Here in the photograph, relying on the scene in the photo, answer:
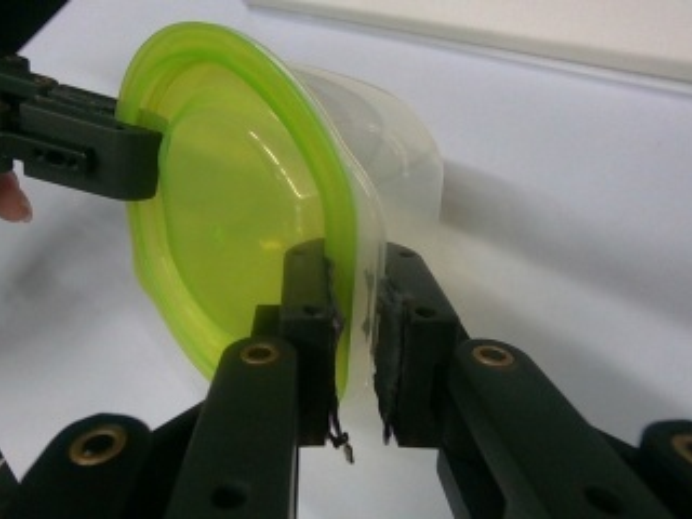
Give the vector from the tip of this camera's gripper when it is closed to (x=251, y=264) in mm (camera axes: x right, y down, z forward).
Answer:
(-24, -5, 15)

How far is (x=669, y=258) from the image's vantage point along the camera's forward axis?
0.156m

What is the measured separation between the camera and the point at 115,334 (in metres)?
0.208

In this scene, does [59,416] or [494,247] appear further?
[59,416]

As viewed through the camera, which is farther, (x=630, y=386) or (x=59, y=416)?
(x=59, y=416)

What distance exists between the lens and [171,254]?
15.1 centimetres

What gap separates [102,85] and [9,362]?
19.3cm

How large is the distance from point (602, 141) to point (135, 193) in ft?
0.542

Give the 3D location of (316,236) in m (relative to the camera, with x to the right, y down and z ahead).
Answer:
(-0.007, -0.005, 0.112)

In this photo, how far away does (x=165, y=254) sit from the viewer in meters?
0.154

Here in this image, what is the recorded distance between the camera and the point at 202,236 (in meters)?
0.140

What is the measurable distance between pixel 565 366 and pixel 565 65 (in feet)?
0.402

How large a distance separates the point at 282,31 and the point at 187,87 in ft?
0.548

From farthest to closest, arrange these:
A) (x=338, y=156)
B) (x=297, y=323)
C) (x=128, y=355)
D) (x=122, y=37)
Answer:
(x=122, y=37) > (x=128, y=355) > (x=338, y=156) > (x=297, y=323)

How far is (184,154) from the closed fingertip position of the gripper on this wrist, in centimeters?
6.4

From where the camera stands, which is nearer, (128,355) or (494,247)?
(494,247)

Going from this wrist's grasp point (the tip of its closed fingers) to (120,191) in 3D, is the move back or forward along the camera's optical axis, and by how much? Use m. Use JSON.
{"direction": "forward", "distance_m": 0.027}

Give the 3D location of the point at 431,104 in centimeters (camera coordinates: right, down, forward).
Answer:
(3.7, -6.9, 21.3)

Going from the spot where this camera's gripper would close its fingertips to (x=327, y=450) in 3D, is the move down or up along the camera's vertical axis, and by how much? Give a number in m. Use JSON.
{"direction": "down", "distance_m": 0.058}

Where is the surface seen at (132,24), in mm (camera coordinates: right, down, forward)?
(-158, -175, 333)

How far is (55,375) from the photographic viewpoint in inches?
8.18

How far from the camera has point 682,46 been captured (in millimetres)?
174

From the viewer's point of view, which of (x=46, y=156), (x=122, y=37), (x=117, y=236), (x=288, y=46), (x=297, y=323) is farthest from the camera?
(x=122, y=37)

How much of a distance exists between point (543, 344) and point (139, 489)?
0.445ft

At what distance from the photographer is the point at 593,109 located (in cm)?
18.8

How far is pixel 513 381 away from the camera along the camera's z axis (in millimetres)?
68

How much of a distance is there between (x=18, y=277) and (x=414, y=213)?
0.220 meters
